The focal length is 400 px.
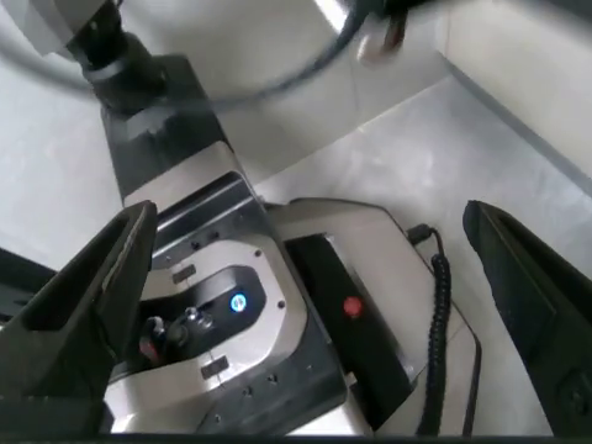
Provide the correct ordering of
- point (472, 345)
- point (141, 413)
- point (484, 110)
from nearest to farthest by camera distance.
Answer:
point (141, 413) < point (472, 345) < point (484, 110)

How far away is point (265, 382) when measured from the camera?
16.91 inches

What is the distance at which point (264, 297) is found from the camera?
45.3 centimetres

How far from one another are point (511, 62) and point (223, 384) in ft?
2.203

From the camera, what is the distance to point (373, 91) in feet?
2.994

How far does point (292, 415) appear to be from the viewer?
1.345 ft

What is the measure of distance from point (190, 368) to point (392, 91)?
2.485 ft

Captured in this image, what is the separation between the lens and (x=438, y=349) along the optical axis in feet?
2.031

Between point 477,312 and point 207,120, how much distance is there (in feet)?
1.892

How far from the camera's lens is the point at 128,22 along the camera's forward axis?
2.019 ft

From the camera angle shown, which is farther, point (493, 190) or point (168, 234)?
point (493, 190)

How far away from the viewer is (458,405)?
1.979 feet

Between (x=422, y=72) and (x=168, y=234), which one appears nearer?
(x=168, y=234)

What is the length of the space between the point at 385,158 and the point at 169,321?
0.650 meters

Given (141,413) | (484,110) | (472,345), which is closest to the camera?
(141,413)

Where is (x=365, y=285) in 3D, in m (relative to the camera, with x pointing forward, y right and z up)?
(0.681, 0.116, -0.106)

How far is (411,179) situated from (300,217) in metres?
0.291

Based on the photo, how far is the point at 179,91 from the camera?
58.6 cm

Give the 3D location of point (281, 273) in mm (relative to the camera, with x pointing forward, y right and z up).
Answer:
(460, -16, -58)

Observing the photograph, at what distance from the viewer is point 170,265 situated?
0.494 m

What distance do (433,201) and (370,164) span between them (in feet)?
0.553

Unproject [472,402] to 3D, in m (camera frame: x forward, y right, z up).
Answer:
(0.610, 0.263, -0.269)

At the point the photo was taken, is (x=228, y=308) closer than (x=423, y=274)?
Yes
